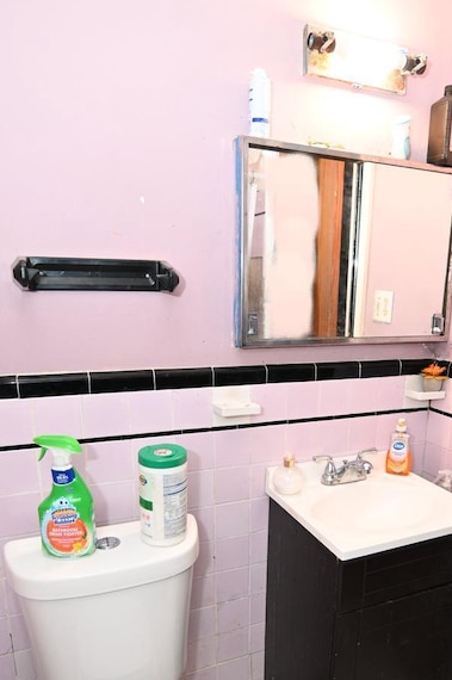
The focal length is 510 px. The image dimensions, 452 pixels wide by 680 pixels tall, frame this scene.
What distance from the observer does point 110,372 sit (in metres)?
1.29

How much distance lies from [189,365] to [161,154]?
19.5 inches

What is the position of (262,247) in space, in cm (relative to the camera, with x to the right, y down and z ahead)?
(10, -23, 137)

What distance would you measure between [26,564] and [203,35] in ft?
4.11

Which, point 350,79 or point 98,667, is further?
point 350,79

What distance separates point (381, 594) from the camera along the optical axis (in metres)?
1.14

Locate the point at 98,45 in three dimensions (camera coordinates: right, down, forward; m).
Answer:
(-0.26, -0.61, 1.25)

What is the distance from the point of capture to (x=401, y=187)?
150 cm

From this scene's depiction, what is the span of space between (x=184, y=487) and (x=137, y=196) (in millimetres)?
682

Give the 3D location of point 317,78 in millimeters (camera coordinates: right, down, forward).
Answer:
(244, -654, 1415)

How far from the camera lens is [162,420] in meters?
1.33

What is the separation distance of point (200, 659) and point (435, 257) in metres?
1.41

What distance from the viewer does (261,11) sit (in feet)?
4.49

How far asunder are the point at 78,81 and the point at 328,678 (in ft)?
4.85

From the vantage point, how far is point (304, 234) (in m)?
1.42

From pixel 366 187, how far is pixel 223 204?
1.38 feet

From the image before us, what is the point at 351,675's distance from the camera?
1.14 m

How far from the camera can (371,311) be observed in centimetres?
150

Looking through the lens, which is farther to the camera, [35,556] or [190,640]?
[190,640]

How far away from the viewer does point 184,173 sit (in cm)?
132

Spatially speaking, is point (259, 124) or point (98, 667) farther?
point (259, 124)
